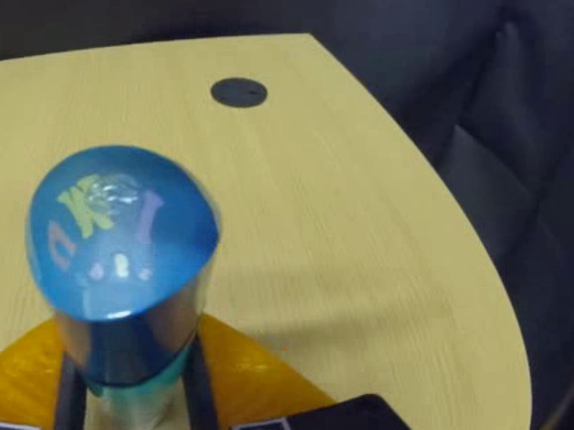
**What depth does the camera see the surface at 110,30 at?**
Roughly 19.6 in from the viewpoint.

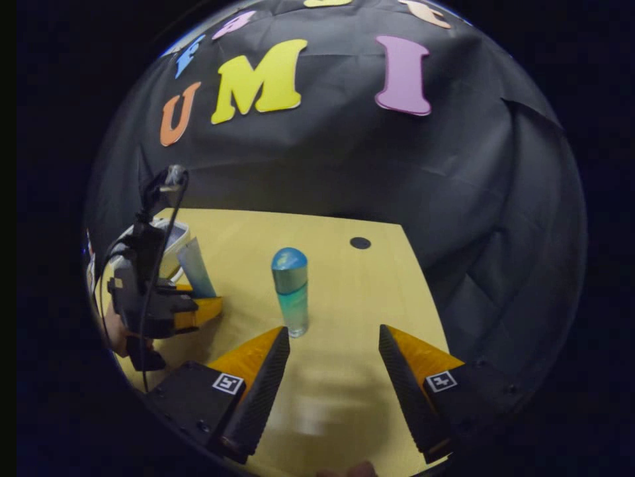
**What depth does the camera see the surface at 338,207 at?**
Roughly 27.9 in from the viewpoint.

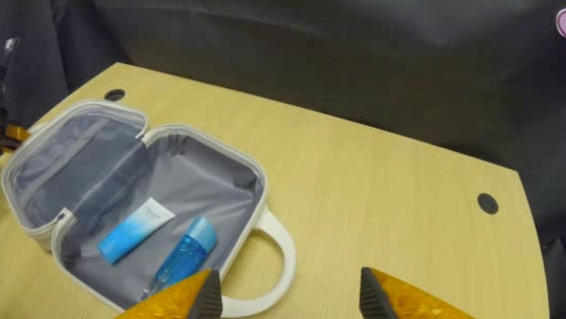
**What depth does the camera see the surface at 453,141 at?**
Roughly 28.1 in from the viewpoint.

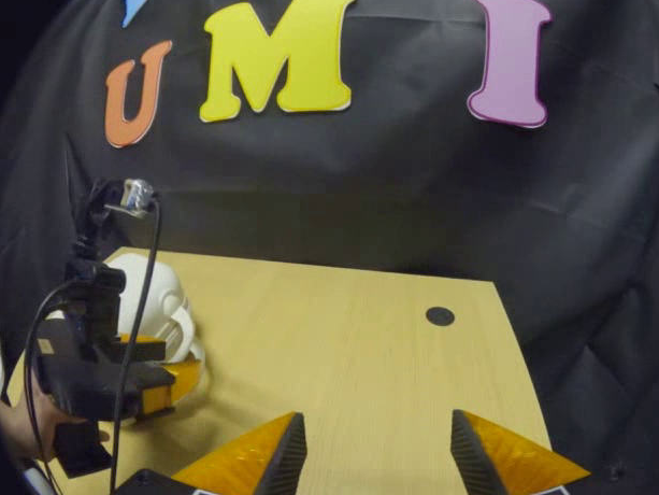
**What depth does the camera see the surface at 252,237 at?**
Roughly 33.5 in from the viewpoint.

